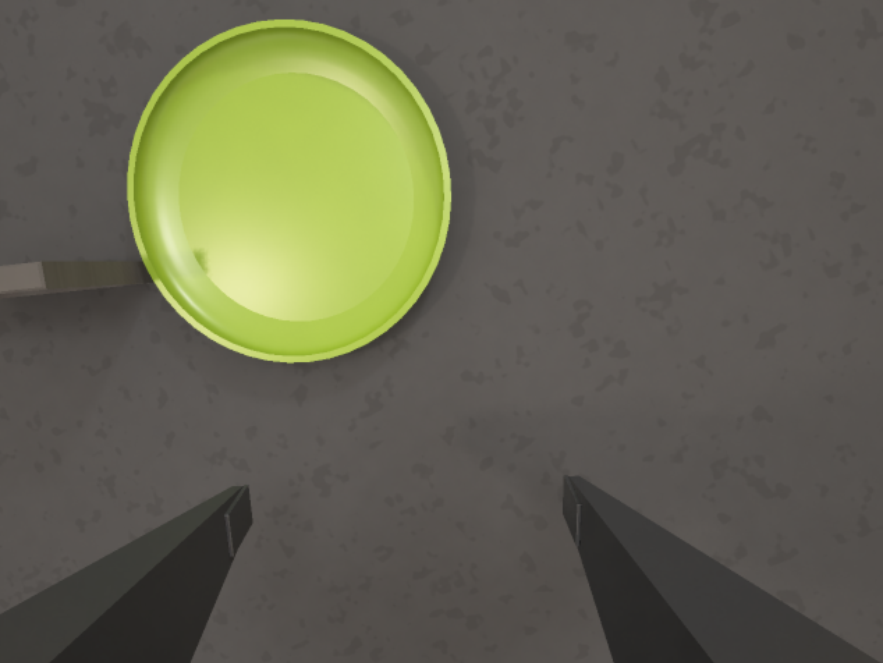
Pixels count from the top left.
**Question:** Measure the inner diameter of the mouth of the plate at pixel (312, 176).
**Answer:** 0.126 metres

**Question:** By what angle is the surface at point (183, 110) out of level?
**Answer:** 25°

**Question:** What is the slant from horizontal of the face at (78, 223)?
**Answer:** 0°

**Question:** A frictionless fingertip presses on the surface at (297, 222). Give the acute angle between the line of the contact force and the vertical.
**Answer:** 0°

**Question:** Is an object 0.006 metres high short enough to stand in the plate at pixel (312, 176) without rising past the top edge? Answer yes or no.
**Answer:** yes

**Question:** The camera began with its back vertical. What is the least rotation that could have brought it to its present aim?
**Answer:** 80°

